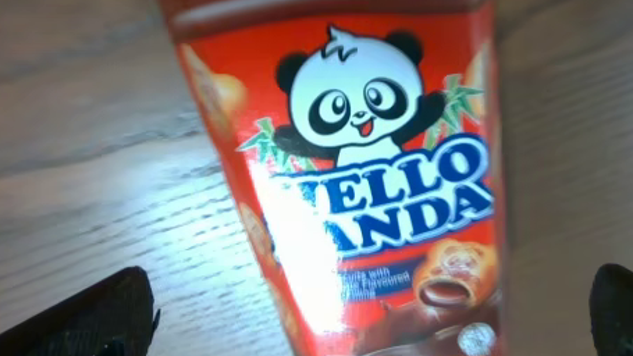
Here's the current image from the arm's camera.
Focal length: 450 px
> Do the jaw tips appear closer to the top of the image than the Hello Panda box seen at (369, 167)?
No.
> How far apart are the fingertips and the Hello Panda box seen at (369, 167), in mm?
About 30 mm.
